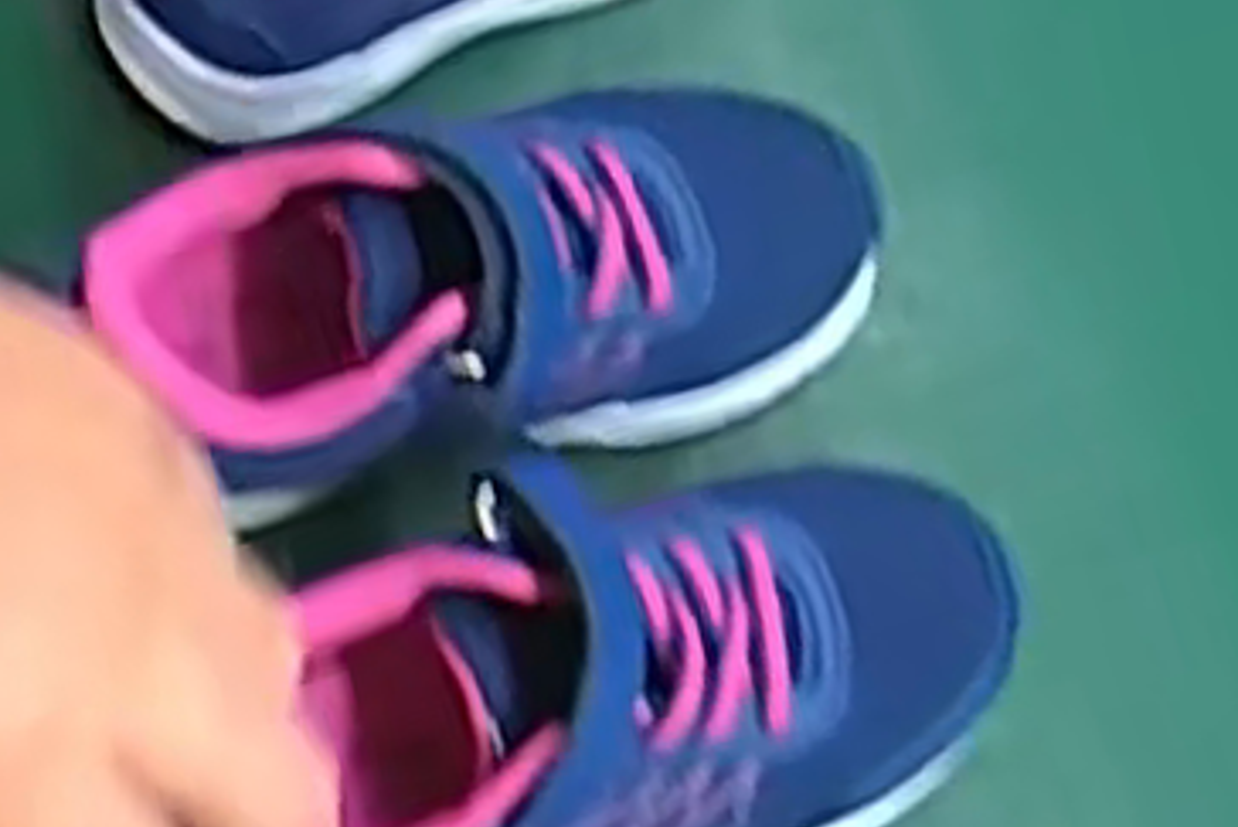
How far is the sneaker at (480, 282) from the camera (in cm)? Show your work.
Edge pixels: (109, 347), (878, 185)
True size across the view ≈ 15.6 cm
Size in the image = √((878 - 109)² + (347 - 185)²) = 786 px
Focal length ≈ 2300 px
Depth = focal length · true size / size in the image = 2300 · 15.6 / 786 = 45.6 cm
